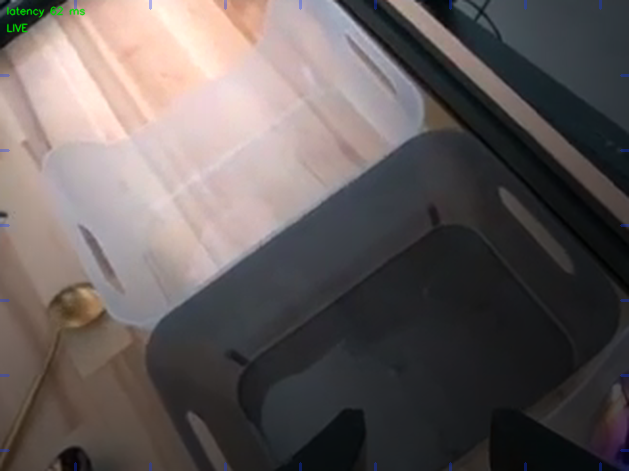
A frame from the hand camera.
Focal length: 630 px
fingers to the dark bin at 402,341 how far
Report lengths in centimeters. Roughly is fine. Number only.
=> 26
